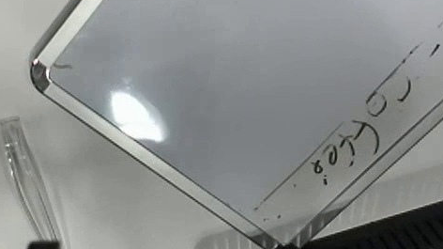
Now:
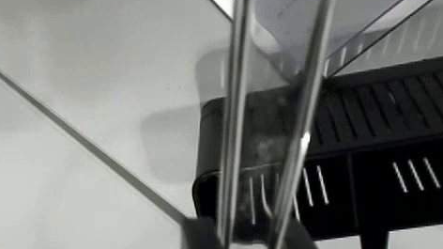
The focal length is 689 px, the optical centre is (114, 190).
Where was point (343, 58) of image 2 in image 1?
[310, 233]
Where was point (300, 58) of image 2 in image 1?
[277, 237]
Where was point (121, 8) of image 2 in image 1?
[132, 217]
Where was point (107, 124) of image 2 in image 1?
out of view
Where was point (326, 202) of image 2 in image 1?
out of view
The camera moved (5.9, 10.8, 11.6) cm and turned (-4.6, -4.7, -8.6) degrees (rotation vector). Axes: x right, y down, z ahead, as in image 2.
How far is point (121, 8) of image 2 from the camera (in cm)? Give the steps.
Same point in image 1: (132, 217)
Lens distortion: small
Corrected for the turn = (132, 217) rotated by (4.6, 4.7, 8.6) degrees = (189, 168)
Disparity in y = 168 − 8 = 160 px
Pixels from centre = 168 − 190 = -22 px
Depth = (focal length × move down − pixels from centre × move ahead) / disparity = (689 × 10.8 − (-22) × 11.6) / 160 = (7441.2 − (-255.2)) / 160 = 7696.4 / 160 = 48.1 cm
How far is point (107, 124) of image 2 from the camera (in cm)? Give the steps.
Same point in image 1: out of view, so can't triangulate
Depth by eye ≈ 53.7 cm
